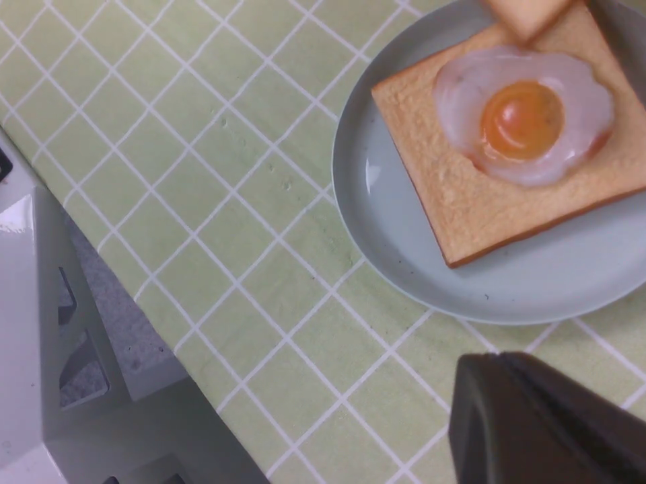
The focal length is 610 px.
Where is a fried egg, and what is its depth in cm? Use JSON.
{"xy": [523, 103], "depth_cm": 31.0}
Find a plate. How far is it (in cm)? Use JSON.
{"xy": [550, 277], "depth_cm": 32.1}
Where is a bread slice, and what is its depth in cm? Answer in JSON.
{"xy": [487, 212], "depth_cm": 32.3}
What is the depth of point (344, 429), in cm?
34.9
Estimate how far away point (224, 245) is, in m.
0.399
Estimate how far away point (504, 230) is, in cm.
31.9
